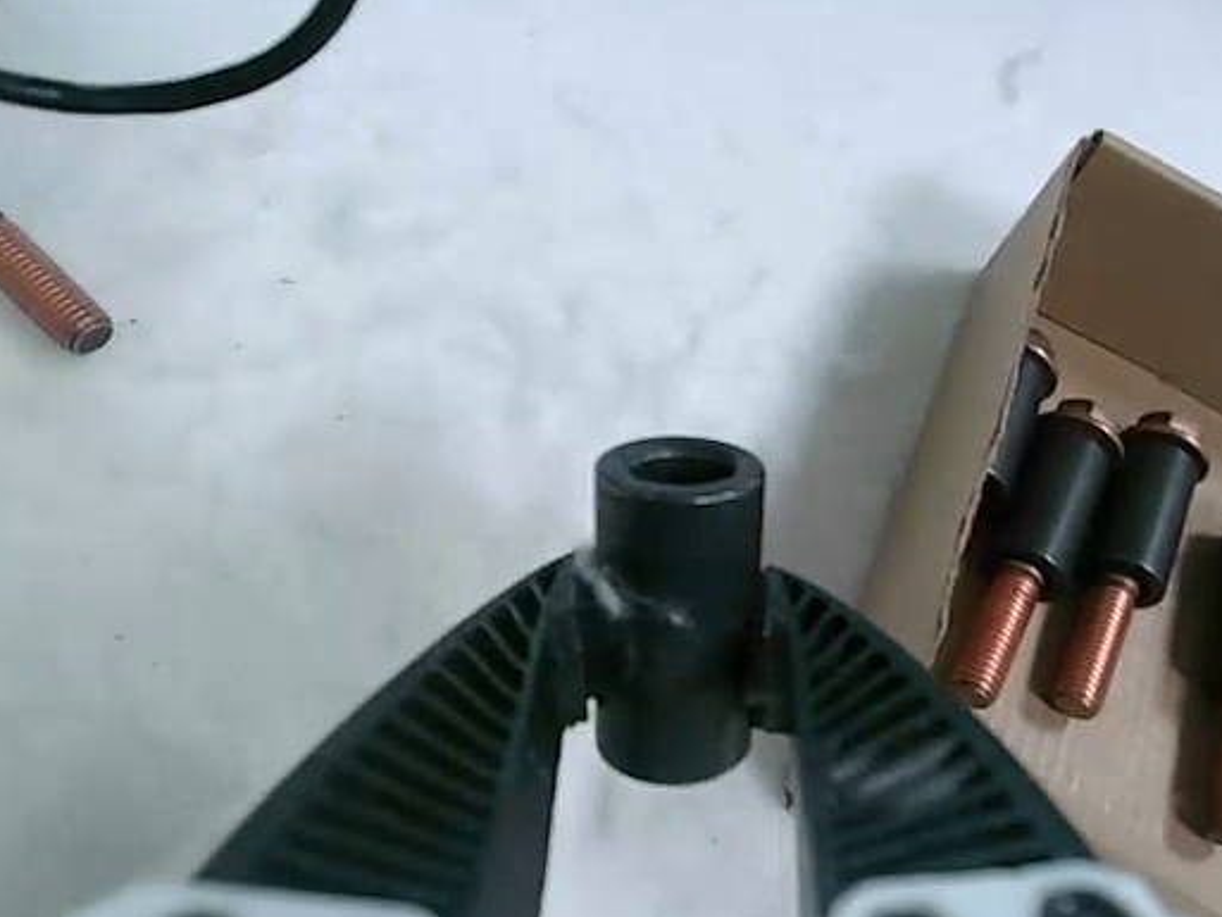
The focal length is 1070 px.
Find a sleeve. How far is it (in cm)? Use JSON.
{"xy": [680, 577], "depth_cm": 12.6}
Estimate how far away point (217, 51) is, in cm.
23.2
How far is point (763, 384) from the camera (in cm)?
22.7
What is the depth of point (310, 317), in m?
0.205
